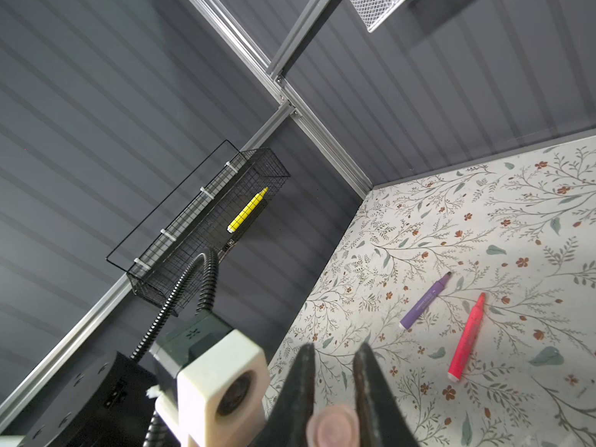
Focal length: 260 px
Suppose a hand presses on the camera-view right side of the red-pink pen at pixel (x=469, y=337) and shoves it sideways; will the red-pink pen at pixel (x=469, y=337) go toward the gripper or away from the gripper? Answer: toward the gripper
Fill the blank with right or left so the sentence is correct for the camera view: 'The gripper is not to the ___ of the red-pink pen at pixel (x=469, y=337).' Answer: right
